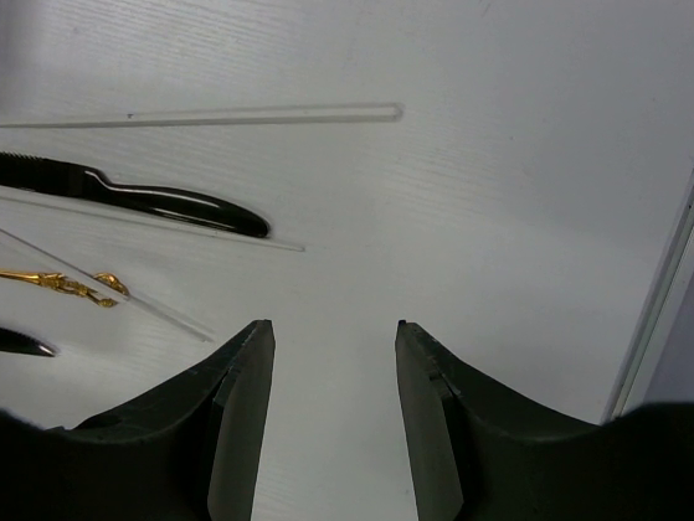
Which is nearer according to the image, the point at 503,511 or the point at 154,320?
the point at 503,511

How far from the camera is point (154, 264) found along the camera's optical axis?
0.282 m

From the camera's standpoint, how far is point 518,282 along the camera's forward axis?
28.3cm

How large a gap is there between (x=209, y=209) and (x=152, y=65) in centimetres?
8.3

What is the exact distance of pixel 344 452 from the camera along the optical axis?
30.4 centimetres

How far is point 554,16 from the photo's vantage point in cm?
25.5

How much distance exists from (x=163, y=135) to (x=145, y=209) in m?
0.042

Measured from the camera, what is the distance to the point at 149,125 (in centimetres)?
26.7

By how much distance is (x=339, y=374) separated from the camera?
0.965 feet

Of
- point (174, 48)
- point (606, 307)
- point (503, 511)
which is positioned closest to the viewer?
point (503, 511)

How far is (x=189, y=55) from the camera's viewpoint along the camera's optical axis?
0.853 feet

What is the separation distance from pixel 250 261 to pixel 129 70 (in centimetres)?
12.3

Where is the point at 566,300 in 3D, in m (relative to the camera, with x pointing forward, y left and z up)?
(0.285, -0.127, -0.023)

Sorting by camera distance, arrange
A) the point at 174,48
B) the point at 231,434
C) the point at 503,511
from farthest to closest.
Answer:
the point at 174,48 > the point at 231,434 > the point at 503,511

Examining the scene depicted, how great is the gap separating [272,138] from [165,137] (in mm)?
60

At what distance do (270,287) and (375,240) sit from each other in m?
0.067

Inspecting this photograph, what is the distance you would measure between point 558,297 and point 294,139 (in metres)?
0.174

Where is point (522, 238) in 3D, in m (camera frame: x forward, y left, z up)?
(0.278, -0.098, 0.012)

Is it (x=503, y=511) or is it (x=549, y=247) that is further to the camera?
(x=549, y=247)

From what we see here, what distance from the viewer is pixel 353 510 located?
31.2cm

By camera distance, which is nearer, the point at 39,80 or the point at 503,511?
the point at 503,511

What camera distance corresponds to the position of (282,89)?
10.36 inches

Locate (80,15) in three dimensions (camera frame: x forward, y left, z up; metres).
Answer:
(0.256, 0.143, 0.132)
